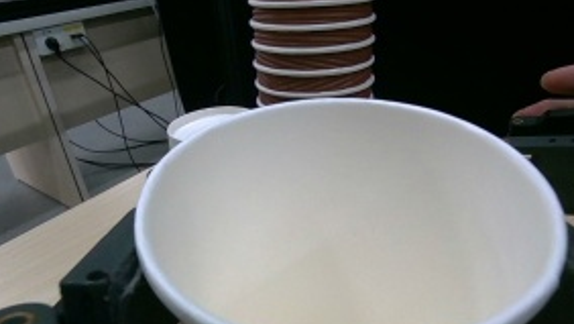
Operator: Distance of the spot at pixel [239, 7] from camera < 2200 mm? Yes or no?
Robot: Yes
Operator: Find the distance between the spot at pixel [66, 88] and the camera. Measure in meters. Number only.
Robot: 1.554
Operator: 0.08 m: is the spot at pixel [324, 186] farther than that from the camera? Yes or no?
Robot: Yes
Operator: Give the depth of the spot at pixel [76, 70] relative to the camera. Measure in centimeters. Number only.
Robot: 155.6
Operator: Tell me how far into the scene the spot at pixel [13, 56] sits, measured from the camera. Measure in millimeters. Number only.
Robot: 1416
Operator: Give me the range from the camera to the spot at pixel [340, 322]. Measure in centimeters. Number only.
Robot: 11.9
